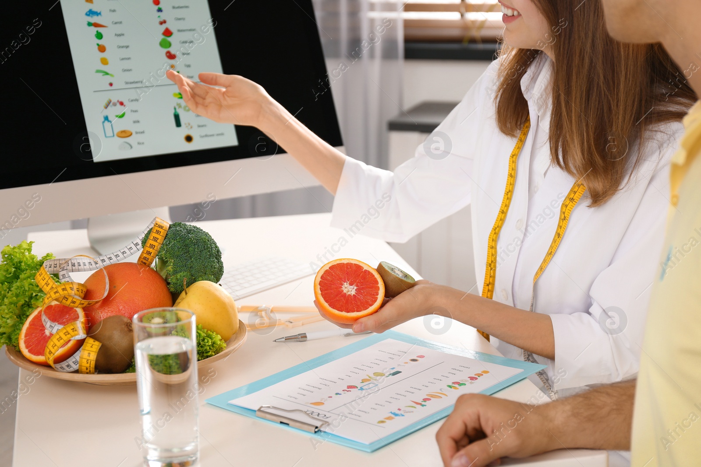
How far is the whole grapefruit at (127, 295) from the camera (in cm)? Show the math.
Edge pixels: (83, 309), (166, 283)
Real size across the line of sight ≈ 12.4 cm
Size in the image = √((166 - 83)² + (309 - 283)²) = 87 px
Focal length ≈ 640 px
Distance = focal length × real size / size in the image = 640 × 12.4 / 87 = 91.2 cm
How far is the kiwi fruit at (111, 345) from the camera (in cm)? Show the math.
Edge pixels: (111, 316), (111, 373)
Real size across the line of sight ≈ 7.7 cm
Size in the image = 373 - 316 = 57 px
Distance = focal length × real size / size in the image = 640 × 7.7 / 57 = 86.5 cm
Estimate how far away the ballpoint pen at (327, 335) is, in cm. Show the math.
Edge pixels: (279, 341), (369, 330)
Real size across the line of sight ≈ 14.7 cm
Size in the image = √((369 - 279)² + (341 - 330)²) = 91 px
Distance = focal length × real size / size in the image = 640 × 14.7 / 91 = 103.4 cm
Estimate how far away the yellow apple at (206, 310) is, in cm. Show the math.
Edge pixels: (184, 288), (237, 328)
Real size across the line of sight ≈ 9.9 cm
Size in the image = √((237 - 184)² + (328 - 288)²) = 66 px
Distance = focal length × real size / size in the image = 640 × 9.9 / 66 = 96.0 cm
